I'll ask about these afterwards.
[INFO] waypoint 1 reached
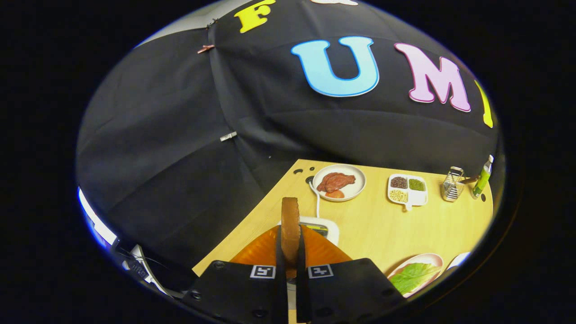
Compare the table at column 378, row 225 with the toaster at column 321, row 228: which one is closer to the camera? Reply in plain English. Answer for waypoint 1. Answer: The toaster, by the look of it.
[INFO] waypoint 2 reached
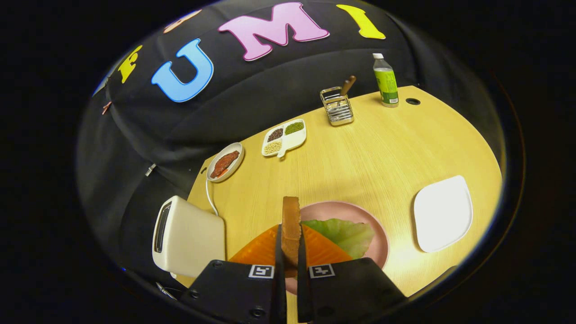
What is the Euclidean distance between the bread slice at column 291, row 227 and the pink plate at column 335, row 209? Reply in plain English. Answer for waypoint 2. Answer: Straight line: 13.8 centimetres.
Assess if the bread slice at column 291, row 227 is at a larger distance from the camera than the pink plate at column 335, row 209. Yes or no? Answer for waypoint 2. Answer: No.
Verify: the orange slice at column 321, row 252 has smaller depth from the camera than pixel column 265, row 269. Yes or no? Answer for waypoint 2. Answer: No.
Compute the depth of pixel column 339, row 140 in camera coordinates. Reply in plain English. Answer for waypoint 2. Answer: 37.0 centimetres or so.
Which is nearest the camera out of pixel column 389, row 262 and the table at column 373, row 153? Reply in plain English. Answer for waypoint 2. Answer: Closer: pixel column 389, row 262
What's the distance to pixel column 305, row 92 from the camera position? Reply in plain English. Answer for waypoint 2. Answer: Roughly 52.6 centimetres.
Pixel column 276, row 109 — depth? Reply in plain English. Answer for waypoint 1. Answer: It's about 68.6 centimetres away.
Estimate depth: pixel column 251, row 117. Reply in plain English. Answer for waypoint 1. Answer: 75.3 centimetres.
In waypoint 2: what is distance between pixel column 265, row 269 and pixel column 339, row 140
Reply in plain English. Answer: About 36.8 centimetres apart.
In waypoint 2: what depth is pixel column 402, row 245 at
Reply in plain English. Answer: Close to 14.3 centimetres.
